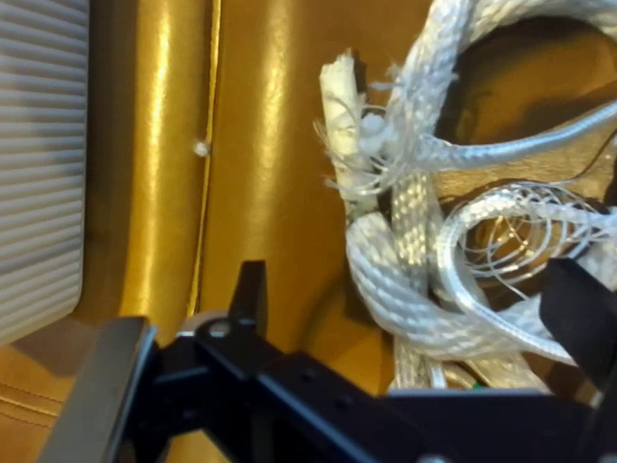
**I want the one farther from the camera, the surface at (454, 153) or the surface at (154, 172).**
surface at (154, 172)

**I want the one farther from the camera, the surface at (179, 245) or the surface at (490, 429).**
surface at (179, 245)

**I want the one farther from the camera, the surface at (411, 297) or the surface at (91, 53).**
surface at (91, 53)

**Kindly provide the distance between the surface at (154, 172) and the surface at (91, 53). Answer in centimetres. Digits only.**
6.3

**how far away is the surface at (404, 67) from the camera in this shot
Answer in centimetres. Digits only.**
19.8

